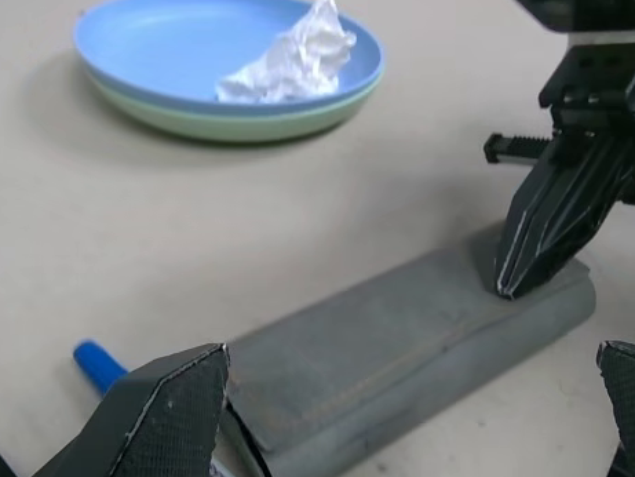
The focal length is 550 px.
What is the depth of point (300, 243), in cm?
25.9
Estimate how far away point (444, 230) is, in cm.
28.0
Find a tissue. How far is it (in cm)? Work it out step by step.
Location: (305, 58)
Edges: (272, 44), (316, 96)
Span in pixels = sqrt((316 - 272)^2 + (96 - 44)^2) = 68 px
Real span ≈ 3.8 cm
Depth = focal length * real span / span in pixels = 550 * 3.8 / 68 = 30.7 cm
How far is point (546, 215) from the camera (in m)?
0.20
